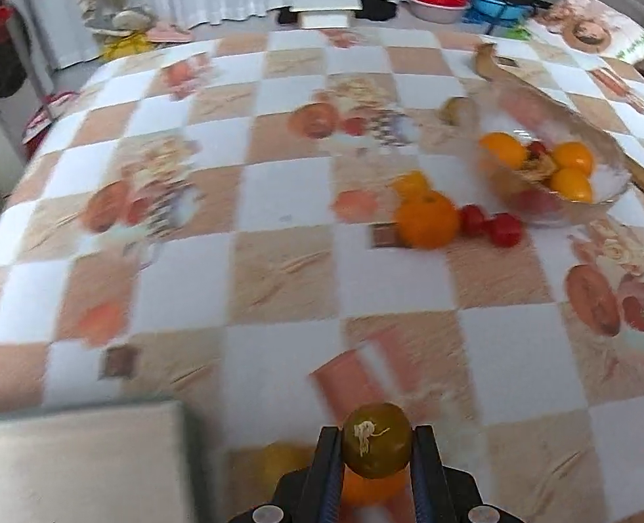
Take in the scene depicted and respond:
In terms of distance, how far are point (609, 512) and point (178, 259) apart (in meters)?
0.288

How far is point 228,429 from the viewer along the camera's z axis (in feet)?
0.597

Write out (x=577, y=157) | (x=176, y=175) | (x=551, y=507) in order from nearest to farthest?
(x=551, y=507)
(x=577, y=157)
(x=176, y=175)

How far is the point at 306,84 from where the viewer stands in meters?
0.358

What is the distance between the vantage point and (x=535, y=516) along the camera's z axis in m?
0.144

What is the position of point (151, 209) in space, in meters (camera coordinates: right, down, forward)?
(-0.123, -0.041, 0.274)

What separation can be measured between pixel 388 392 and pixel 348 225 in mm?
108

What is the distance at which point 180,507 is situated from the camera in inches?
6.15

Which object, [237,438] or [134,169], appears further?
[134,169]

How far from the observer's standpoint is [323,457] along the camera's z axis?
0.094 metres

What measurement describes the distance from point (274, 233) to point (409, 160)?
0.114 meters

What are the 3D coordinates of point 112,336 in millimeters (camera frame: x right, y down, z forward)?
(-127, 39, 217)

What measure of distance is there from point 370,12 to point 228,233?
1934 millimetres

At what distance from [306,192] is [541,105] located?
0.196 meters

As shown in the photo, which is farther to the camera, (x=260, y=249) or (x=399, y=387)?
(x=260, y=249)

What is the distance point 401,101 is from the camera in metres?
0.336

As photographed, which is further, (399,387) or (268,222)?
(268,222)

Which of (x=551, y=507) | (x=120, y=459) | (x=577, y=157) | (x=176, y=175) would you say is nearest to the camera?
(x=551, y=507)

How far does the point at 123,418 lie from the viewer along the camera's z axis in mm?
159

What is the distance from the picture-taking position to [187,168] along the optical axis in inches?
11.66

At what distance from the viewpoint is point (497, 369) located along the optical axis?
0.191 metres

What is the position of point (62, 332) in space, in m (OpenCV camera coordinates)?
(-0.169, 0.037, 0.221)

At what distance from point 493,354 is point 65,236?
305 mm
